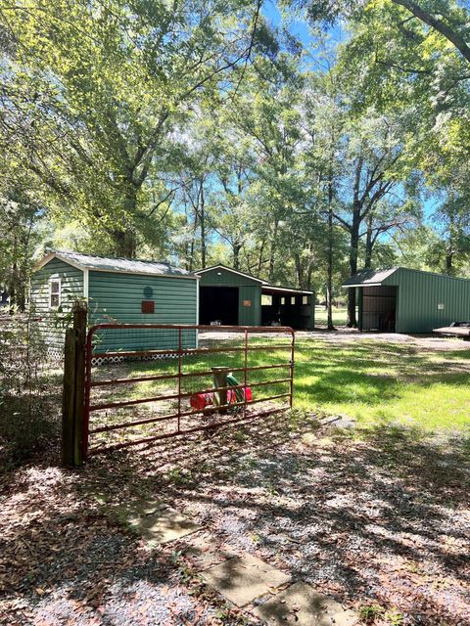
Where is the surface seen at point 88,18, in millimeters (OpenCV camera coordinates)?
(-2566, -5174, 6969)

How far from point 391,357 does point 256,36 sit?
924 centimetres

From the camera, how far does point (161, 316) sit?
465 inches

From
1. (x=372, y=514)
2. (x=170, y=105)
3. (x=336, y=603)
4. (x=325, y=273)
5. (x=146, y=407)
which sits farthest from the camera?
(x=325, y=273)

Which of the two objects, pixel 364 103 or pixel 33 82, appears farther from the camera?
pixel 364 103

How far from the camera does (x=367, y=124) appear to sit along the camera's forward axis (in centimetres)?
2205

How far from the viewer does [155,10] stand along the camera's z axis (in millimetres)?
8203

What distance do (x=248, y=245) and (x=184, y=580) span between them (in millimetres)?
33733

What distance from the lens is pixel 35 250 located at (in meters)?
30.3

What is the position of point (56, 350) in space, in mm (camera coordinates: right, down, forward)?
(-2458, 518, 5469)

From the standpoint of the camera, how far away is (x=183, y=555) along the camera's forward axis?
225cm

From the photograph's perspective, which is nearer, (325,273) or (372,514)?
(372,514)

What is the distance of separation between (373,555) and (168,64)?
956 centimetres

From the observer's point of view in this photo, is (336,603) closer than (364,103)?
Yes

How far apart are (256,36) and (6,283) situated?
8164 mm

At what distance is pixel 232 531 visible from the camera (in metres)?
2.55

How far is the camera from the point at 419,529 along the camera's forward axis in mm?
2643

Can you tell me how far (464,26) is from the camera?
10.3m

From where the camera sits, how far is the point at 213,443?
4.38m

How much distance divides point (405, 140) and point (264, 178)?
1003cm

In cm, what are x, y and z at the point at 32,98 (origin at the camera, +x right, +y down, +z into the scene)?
(-325, -345, 639)

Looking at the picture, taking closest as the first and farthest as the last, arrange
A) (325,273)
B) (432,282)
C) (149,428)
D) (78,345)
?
(78,345), (149,428), (432,282), (325,273)

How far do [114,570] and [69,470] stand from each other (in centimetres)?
149
